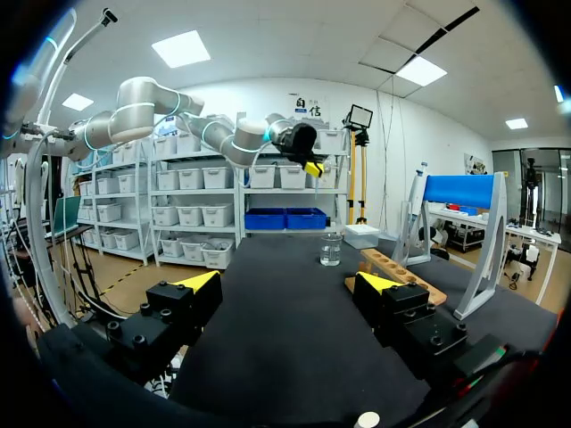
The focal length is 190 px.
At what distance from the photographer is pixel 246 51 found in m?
1.626

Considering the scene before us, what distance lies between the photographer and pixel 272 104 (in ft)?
7.652

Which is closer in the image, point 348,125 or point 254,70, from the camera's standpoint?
point 348,125

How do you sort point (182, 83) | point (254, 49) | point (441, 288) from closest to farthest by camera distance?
point (441, 288) < point (254, 49) < point (182, 83)

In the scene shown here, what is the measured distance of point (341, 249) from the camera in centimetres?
66.5

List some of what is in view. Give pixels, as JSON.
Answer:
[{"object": "beaker", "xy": [330, 251]}]

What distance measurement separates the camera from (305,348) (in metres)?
0.218

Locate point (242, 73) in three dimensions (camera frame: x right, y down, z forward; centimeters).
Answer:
(-67.1, -192.2, 212.3)

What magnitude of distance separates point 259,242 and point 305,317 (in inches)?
19.09

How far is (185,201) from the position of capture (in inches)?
93.86

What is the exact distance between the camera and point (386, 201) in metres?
2.576

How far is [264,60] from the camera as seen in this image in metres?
1.845

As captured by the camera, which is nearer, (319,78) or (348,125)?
(348,125)

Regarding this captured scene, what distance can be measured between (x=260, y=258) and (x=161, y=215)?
1.887m

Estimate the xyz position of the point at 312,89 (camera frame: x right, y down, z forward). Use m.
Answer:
(0.342, -1.730, 2.340)

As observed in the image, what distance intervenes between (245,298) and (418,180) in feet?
1.657

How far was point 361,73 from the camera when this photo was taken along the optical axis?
6.581 feet

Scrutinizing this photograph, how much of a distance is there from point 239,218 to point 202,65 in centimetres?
211.0
